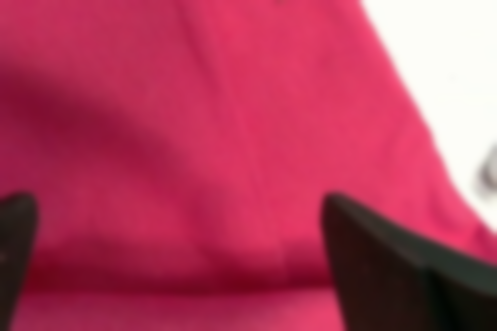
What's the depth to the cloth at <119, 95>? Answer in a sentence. The image puts the cloth at <119, 95> at a depth of 20.4 cm.
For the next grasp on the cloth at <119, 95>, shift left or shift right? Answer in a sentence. The side of the gripper that the cloth at <119, 95> is on is the left.
